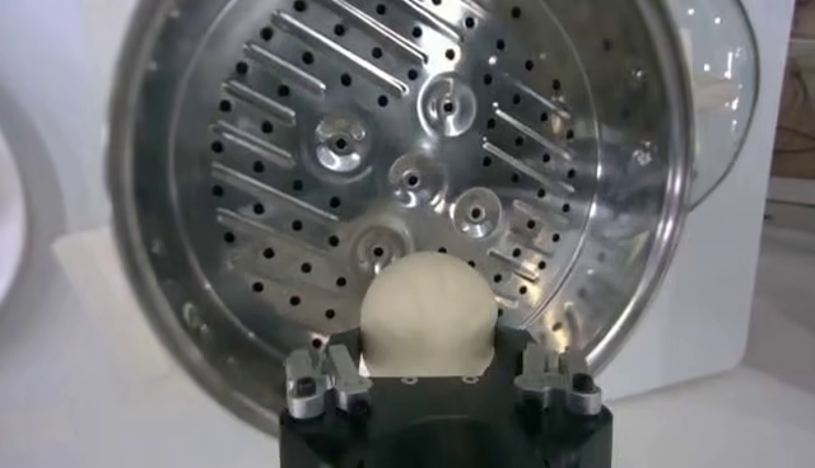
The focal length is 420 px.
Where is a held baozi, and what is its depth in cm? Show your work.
Pixel: (427, 314)
Opposite edges: (360, 314), (497, 316)
Span in the image = √((497 − 360)² + (316 − 314)²) = 137 px
Real span ≈ 7.2 cm
Distance from the camera = focal length × real span ÷ span in the image = 420 × 7.2 ÷ 137 = 22.1 cm
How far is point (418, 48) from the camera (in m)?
0.257
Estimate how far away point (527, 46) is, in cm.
27.3
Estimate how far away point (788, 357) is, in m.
0.641
